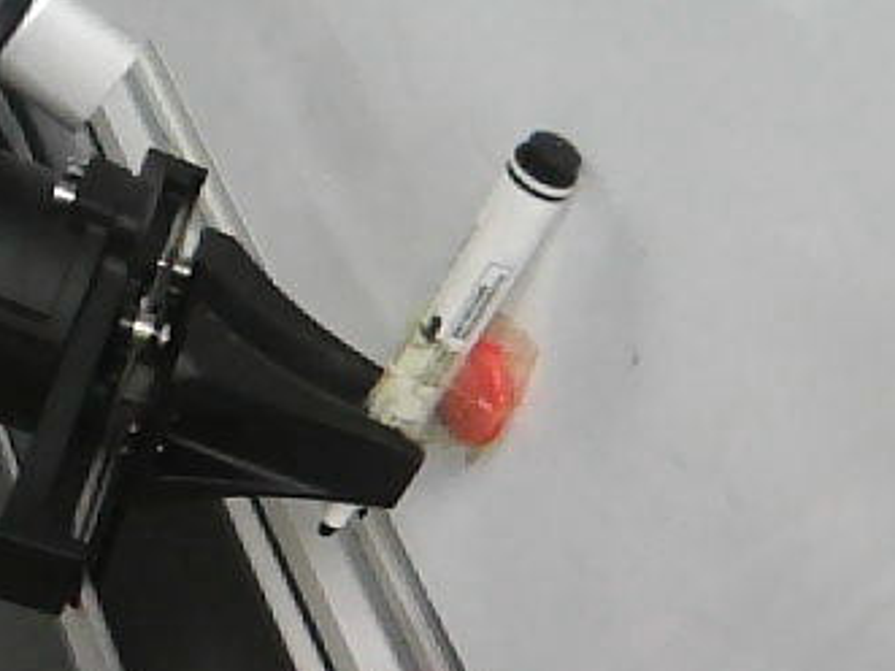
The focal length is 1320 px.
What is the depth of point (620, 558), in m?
0.30
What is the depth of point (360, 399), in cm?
33.1
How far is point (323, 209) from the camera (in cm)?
39.7
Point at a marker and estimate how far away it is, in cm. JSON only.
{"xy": [536, 182], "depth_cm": 29.5}
